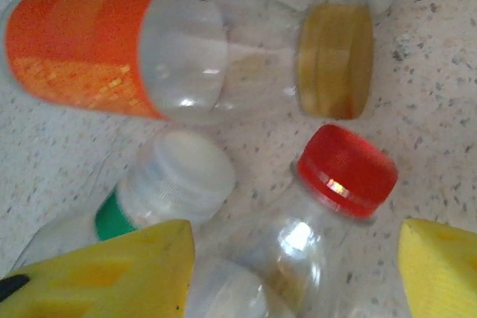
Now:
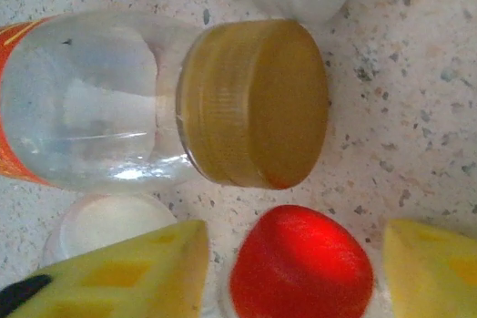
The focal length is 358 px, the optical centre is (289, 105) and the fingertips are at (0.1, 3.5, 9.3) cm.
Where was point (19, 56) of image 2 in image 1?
[161, 6]
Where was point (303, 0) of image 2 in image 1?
out of view
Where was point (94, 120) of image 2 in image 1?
[217, 58]
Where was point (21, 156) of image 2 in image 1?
[149, 79]
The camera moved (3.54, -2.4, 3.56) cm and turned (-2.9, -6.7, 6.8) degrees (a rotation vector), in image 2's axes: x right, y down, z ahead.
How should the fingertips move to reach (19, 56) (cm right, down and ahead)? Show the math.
Same point in image 1: (161, 6)
Lens distortion: small
Without the rotation = (161, 6) rotated by (2.9, 6.7, -6.8) degrees = (194, 3)
Shift in x = 194 - 19 = 175 px
Pixels from centre = 194 - 289 = -95 px
Depth = (focal length * move right - pixels from centre * move ahead) / shift = (358 * 3.54 - (-95) * 3.56) / 175 = (1267.32 - (-338.2)) / 175 = 1605.52 / 175 = 9.2 cm
Right of the camera ≈ -7.1 cm
Down from the camera ≈ -1.3 cm
Offset = (right, down, depth) - fingertips = (-7.1, -1.3, 9.2) - (0.1, 3.5, 9.3) = (-7.2, -4.8, -0.1) cm
If I closed now, would that point be between the fingertips? no
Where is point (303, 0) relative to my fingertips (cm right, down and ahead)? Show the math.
Same point in image 1: out of view, so can't triangulate
Depth ≈ 7.6 cm
Right of the camera = (x - centre x) * depth / focal length = (303 - 289) * 7.6 / 358 = 0.3 cm
Down from the camera = (y - centre y) * depth / focal length = (0 - 105) * 7.6 / 358 = -2.2 cm
Offset = (right, down, depth) - fingertips = (0.3, -2.2, 7.6) - (0.1, 3.5, 9.3) = (0.2, -5.7, -1.7) cm
If I closed now, would that point be between the fingertips? no
